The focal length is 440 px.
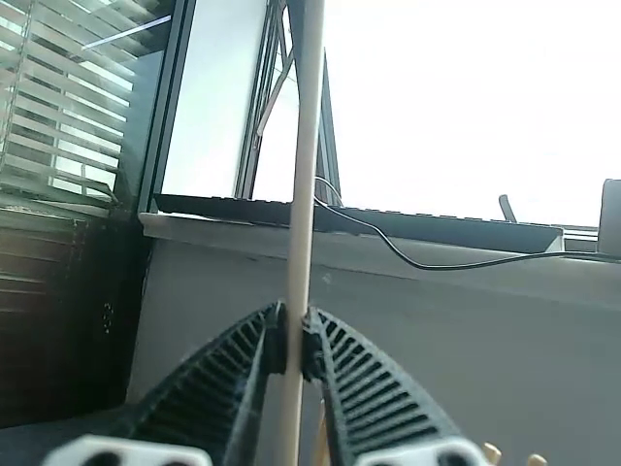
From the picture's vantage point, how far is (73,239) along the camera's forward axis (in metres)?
0.579

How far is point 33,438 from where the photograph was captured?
0.507 meters

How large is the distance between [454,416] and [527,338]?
8.7 cm

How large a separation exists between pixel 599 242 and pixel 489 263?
7.1 cm

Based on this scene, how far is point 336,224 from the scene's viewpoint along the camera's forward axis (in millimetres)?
403

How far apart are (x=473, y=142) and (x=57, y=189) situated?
625 millimetres

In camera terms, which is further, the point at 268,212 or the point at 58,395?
the point at 58,395

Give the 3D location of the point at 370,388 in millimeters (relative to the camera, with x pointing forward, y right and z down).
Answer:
(93, 10, 33)

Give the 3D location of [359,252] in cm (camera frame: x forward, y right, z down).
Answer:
(39.4, 3.4, 1.8)

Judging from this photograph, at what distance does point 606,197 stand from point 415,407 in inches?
10.67

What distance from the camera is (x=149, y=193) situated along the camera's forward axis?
0.621m

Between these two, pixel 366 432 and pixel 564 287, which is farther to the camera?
pixel 564 287

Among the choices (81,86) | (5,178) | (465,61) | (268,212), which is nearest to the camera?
(268,212)

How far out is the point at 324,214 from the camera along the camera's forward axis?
1.340ft

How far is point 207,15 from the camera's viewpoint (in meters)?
0.670

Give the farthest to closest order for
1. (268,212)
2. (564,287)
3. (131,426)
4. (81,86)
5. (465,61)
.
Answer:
(465,61), (81,86), (268,212), (564,287), (131,426)

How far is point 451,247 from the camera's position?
1.129 ft

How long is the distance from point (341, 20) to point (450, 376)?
0.682m

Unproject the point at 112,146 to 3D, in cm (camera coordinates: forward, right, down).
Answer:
(61.1, -29.2, -12.1)

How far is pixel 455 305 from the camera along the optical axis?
36.2cm

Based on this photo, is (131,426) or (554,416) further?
(554,416)

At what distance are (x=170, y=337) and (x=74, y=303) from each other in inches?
5.27

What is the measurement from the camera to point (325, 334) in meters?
0.113
